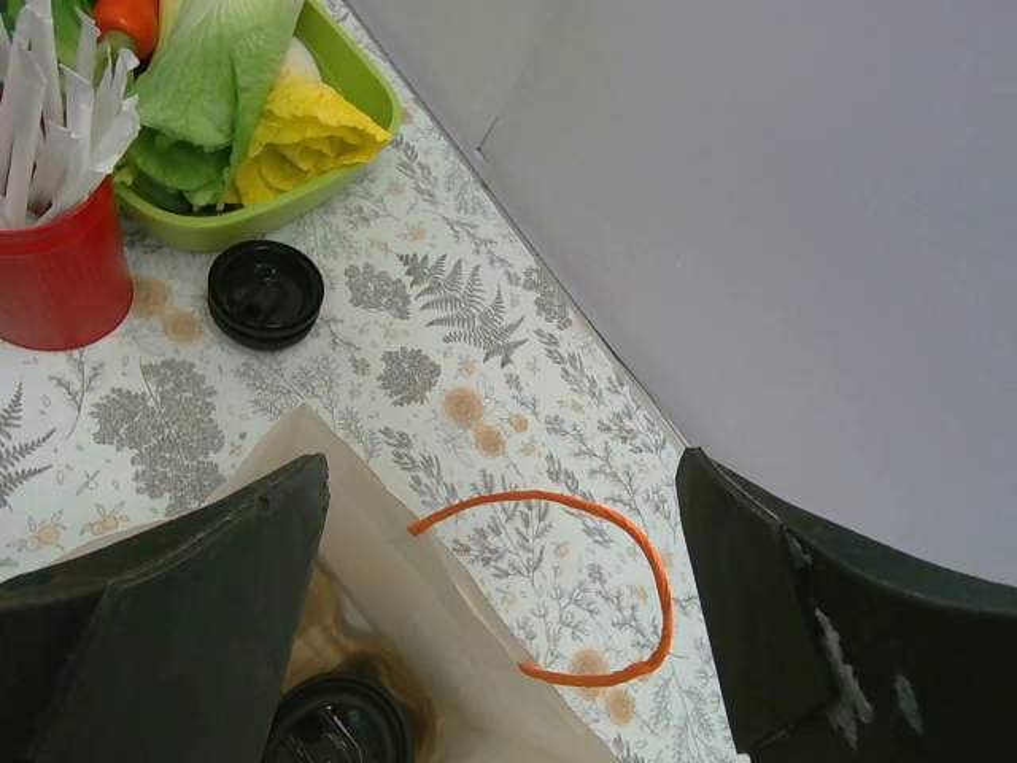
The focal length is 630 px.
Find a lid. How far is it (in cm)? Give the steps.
Location: (266, 286)
Edges: (208, 294), (323, 294)
Size in pixels = 323 - 208 = 115 px
Actual size ≈ 8.9 cm
Distance from the camera = focal length · actual size / size in pixels = 630 · 8.9 / 115 = 48.8 cm
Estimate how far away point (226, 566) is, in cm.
9.6
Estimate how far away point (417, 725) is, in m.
0.445
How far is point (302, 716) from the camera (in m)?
0.351
